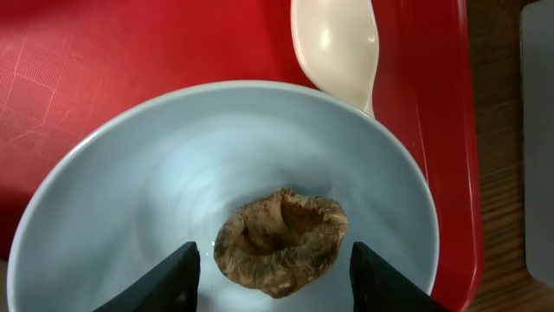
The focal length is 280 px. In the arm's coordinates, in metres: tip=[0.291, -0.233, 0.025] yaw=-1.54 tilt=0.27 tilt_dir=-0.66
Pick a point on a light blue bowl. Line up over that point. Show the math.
Light blue bowl: at (223, 141)
Spot straight below the gripper: (274, 256)
Offset right in the picture ≈ -0.016 m
Offset up in the picture ≈ 0.035 m
Picture right, in the arm's axes = (cos(yaw), sin(yaw)) = (cos(-1.54), sin(-1.54)) = (0.031, -1.000)
Picture up, in the arm's axes = (-sin(yaw), cos(yaw)) = (1.000, 0.031)
Move = offset right · picture right + offset up · picture up = -0.016 · (0.031, -1.000) + 0.035 · (1.000, 0.031) = (0.035, 0.017) m
New position = tip + move = (0.291, -0.233) + (0.035, 0.017) = (0.326, -0.216) m
Distance to move = √(0.035² + 0.017²) = 0.039 m
Already lined up (within 0.02 m)? 0.039 ≥ 0.02, so no
